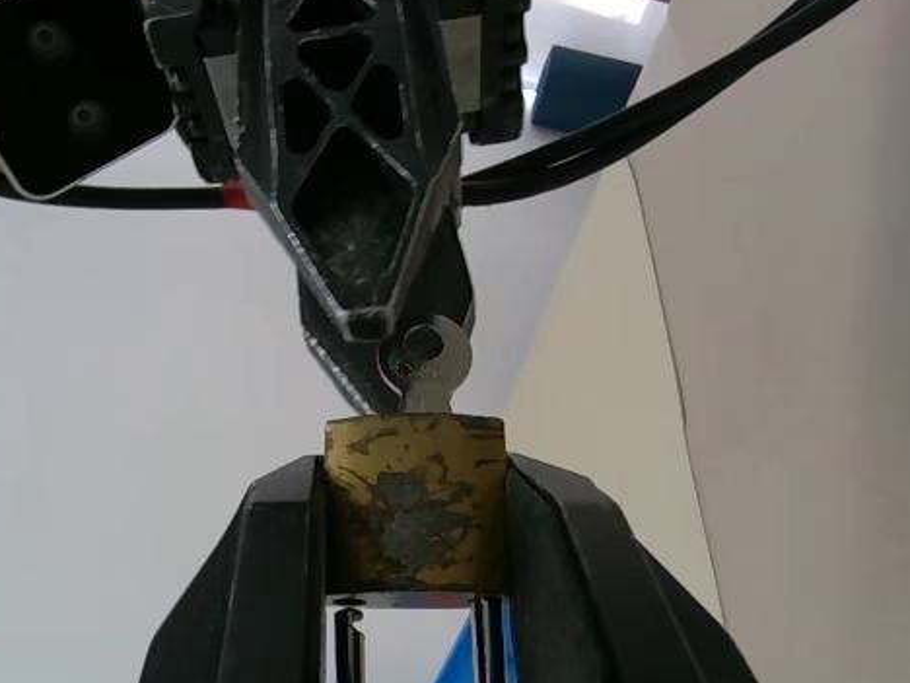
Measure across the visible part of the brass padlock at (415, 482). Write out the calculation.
Physical size: about 2.1 cm
Edge pixels: (414, 413), (417, 592)
Apparent size = sqrt((417 - 414)^2 + (592 - 413)^2) = 179 px
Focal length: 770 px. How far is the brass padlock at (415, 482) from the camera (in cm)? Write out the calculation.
Depth = focal length * physical size / apparent size = 770 * 2.1 / 179 = 9.0 cm
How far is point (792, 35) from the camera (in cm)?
14.9
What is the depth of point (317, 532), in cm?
8.0
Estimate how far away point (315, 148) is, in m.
0.088
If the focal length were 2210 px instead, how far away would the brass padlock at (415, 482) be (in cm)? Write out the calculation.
Depth = focal length * physical size / apparent size = 2210 * 2.1 / 179 = 25.9 cm
